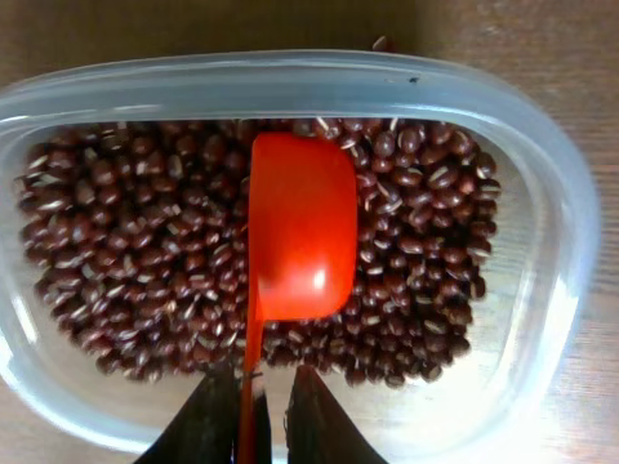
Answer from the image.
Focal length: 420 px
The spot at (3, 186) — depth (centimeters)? 10.3 centimeters
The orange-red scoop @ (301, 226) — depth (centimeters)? 10.8 centimeters
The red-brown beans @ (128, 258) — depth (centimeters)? 12.1 centimeters
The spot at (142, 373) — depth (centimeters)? 14.2 centimeters
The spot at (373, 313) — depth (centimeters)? 14.1 centimeters
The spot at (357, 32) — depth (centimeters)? 14.4 centimeters
